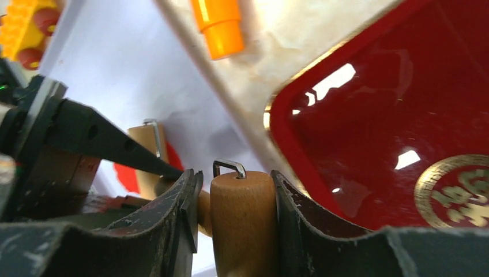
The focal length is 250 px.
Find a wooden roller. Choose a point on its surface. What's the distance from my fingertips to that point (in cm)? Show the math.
Where the fingertips would meet: pixel (238, 174), depth: about 14.9 cm
Wooden roller: pixel (243, 208), depth: about 10.3 cm
Forward = object depth - fingertip depth = 10.3 - 14.9 = -4.6 cm
Right of the fingertips: about 0.4 cm
Down from the fingertips: about 0.8 cm
Total distance = sqrt(forward^2 + right^2 + down^2) = sqrt((-4.6)^2 + 0.4^2 + 0.8^2) = 4.7 cm
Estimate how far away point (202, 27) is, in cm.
17.0
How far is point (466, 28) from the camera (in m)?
0.13
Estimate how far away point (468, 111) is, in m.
0.14
